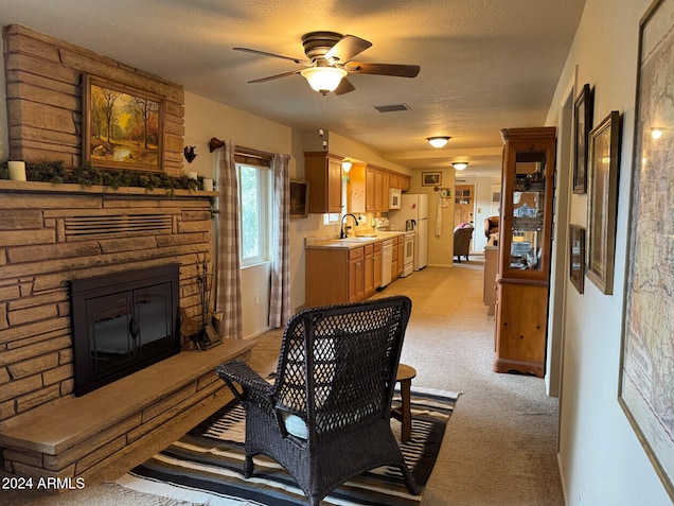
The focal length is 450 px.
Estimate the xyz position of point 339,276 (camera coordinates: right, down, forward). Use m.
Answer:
(0.03, 0.31, 5.91)

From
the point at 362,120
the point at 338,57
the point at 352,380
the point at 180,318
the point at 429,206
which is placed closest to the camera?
the point at 352,380

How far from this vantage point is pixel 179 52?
291 centimetres

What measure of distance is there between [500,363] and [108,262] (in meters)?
3.25

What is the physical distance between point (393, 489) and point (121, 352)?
6.69 ft

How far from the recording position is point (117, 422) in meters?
2.57

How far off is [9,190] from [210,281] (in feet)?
6.33

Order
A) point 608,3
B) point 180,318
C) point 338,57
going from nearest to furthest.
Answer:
point 608,3
point 338,57
point 180,318

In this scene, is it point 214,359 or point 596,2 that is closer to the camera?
point 596,2

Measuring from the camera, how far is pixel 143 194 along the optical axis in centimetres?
324

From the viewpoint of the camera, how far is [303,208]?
5860 mm

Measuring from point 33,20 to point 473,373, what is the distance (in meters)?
3.95

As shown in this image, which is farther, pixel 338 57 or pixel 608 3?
pixel 338 57

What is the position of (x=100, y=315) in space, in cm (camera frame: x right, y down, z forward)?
(-157, 41, 297)

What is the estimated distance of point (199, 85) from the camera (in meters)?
3.68

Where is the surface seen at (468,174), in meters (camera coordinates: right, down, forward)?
(3.76, -2.23, 12.75)

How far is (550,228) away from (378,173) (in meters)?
4.65

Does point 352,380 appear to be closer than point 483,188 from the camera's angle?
Yes

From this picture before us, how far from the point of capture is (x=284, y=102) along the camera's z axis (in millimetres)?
4263

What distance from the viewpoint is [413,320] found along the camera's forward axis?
558cm

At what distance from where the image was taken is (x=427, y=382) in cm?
374

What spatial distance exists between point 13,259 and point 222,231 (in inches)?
75.9

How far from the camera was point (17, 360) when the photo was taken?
8.11 feet
